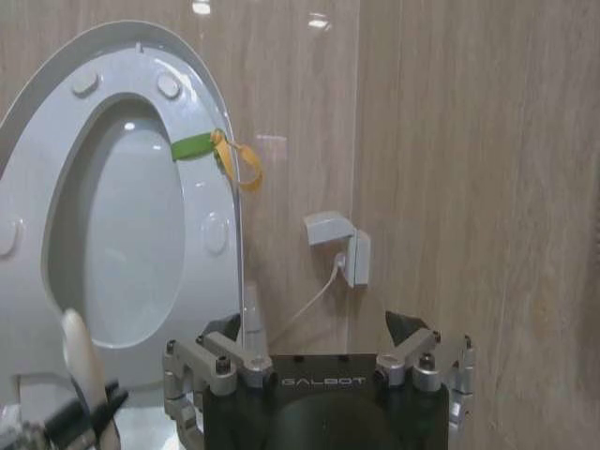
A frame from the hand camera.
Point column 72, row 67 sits 0.511 m from the camera.
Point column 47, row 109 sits 0.482 m from the camera.
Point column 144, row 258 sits 0.511 m from the camera.
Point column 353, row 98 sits 0.836 m from the camera.
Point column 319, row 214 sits 0.826 m from the camera.
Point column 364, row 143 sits 0.776 m from the camera.
